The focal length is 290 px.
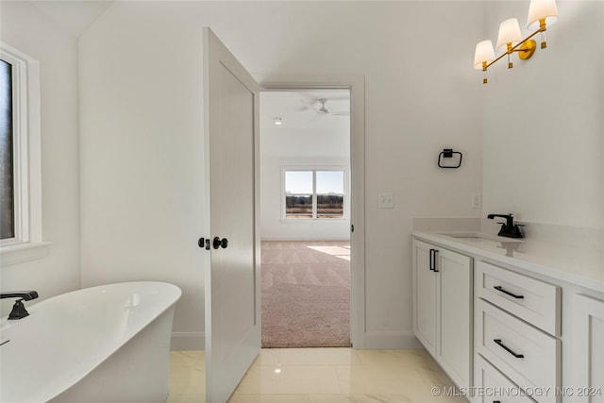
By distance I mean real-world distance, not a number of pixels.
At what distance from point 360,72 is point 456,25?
81 centimetres

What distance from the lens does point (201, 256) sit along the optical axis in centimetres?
216

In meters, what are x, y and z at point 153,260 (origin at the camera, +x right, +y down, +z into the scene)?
(-1.12, 0.44, 2.16)

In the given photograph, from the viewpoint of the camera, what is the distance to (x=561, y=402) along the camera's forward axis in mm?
964

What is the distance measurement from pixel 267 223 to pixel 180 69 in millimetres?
5619

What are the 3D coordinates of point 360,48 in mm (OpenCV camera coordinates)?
(450, -1166, 2186)

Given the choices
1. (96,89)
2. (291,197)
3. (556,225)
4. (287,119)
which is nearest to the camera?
(556,225)

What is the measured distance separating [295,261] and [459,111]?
3.60m

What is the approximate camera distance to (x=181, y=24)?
2.12 meters

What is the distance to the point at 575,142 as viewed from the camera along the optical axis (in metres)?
1.51

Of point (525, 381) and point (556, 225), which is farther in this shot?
point (556, 225)

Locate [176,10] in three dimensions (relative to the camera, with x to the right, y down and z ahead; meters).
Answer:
(-0.93, -1.41, 2.12)

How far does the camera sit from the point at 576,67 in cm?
151

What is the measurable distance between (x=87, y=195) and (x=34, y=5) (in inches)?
48.4

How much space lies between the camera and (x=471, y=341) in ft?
4.71

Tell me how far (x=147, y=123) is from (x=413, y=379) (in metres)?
2.55

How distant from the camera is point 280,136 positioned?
6.90 meters

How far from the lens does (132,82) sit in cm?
211

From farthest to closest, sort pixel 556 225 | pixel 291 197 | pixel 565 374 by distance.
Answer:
pixel 291 197
pixel 556 225
pixel 565 374

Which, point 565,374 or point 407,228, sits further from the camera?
point 407,228

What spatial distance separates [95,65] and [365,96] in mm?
2013

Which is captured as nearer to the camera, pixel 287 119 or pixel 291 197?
pixel 287 119

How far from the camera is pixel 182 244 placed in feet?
7.09
